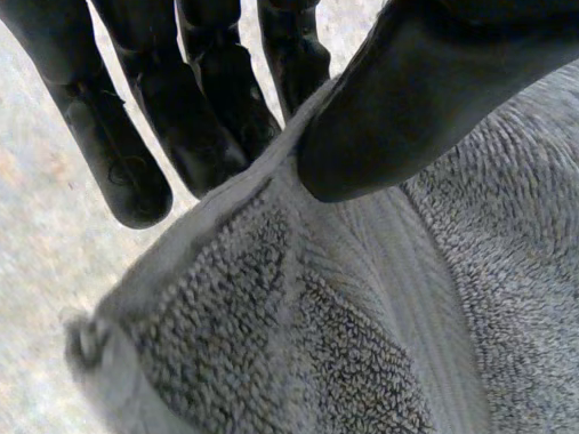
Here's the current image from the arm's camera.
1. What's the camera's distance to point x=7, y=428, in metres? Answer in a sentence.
The camera sees point x=7, y=428 at a depth of 0.574 metres.
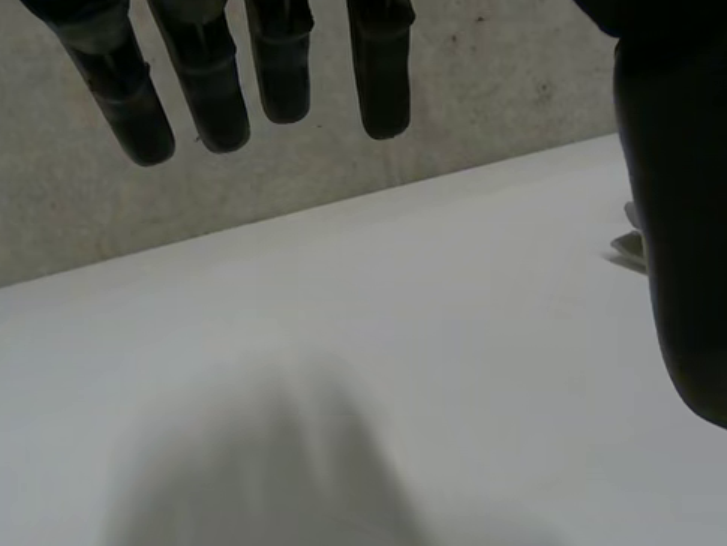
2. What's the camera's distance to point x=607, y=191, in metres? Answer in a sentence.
The camera sees point x=607, y=191 at a depth of 0.531 metres.
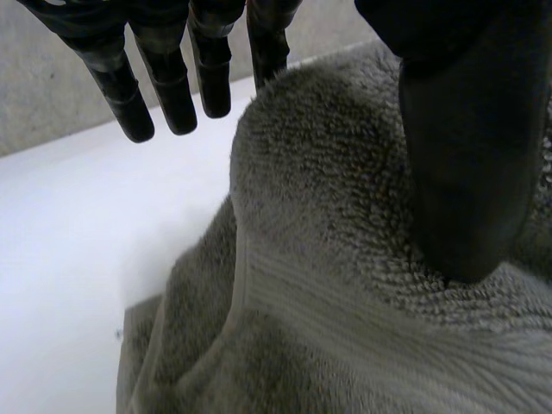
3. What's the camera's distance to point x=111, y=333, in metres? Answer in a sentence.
The camera sees point x=111, y=333 at a depth of 0.248 metres.
